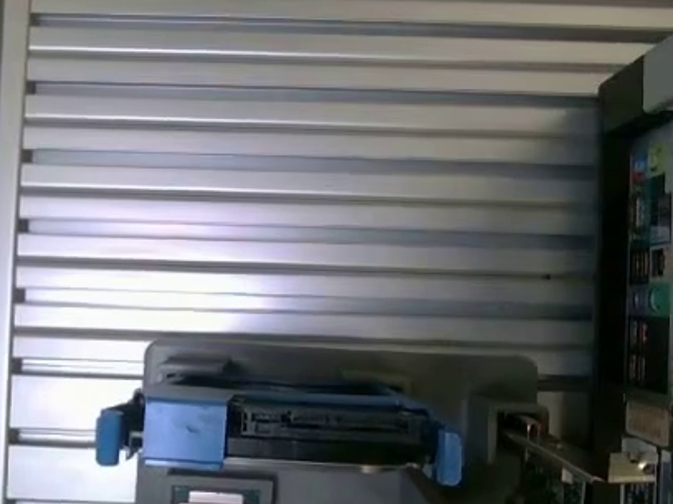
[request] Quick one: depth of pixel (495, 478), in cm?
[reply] 34.2 centimetres
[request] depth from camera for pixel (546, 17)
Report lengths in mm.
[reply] 390 millimetres
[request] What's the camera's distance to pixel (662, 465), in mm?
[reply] 326 millimetres
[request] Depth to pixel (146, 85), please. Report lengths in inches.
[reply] 14.6 inches
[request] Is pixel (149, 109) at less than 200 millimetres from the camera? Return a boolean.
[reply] False
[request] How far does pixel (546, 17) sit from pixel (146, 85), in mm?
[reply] 233 millimetres
